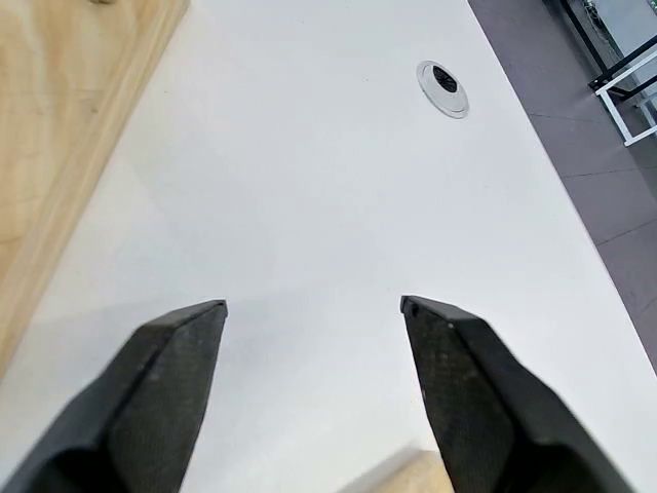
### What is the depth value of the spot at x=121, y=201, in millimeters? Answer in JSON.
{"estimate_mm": 143}

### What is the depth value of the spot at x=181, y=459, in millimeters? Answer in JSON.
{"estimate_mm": 73}

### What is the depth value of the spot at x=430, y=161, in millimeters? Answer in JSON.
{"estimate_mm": 261}

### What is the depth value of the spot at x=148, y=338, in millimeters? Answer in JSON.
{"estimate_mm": 68}

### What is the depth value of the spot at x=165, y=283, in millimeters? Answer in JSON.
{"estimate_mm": 142}

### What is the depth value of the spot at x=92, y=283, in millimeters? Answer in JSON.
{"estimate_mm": 129}

